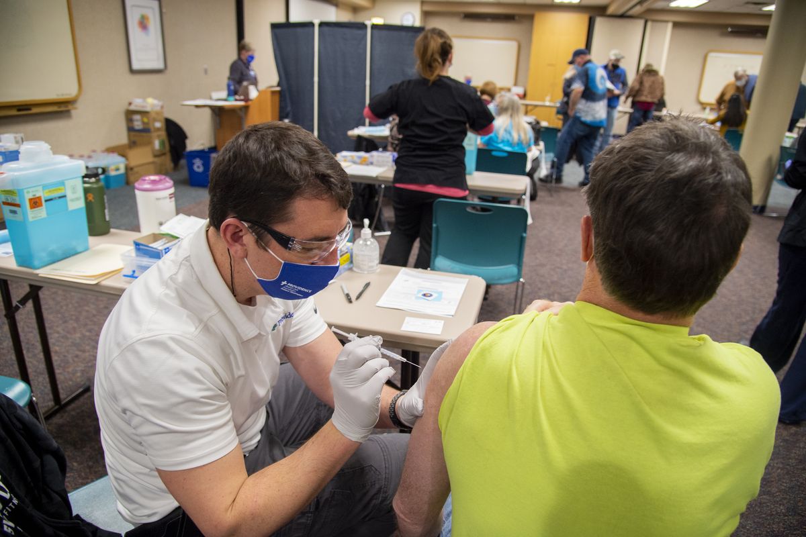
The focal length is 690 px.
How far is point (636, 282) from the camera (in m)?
0.86
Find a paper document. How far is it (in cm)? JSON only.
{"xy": [424, 293], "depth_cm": 169.0}
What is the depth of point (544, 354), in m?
0.89
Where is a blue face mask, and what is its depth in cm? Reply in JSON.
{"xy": [297, 279], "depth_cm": 120.3}
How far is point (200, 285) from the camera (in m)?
1.13
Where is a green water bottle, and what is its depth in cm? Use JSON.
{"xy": [95, 203], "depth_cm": 197.8}
